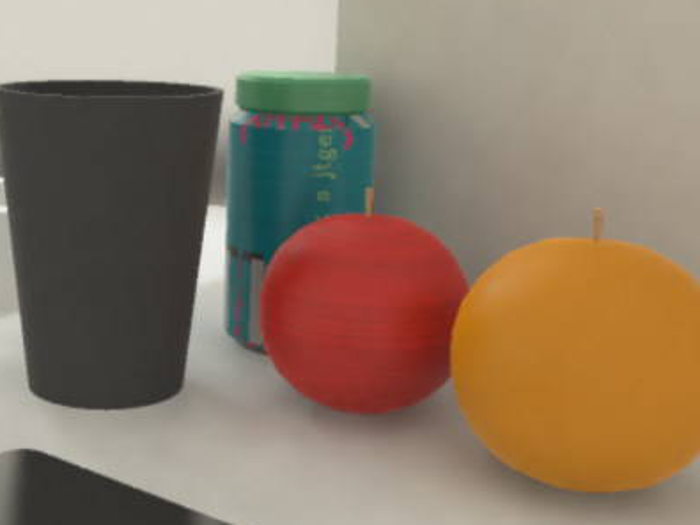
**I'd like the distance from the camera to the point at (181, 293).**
The camera is 41.7 cm from the point at (181, 293).

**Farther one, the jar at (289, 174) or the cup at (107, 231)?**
the jar

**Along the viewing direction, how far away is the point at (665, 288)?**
Around 34.7 cm.

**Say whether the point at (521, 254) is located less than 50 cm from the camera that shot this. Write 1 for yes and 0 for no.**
1

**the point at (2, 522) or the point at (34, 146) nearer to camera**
The point at (2, 522).

